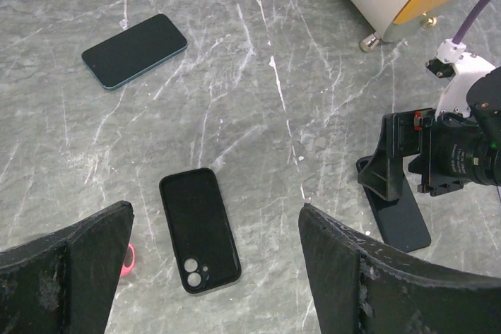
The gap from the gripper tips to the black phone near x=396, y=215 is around 389 mm.
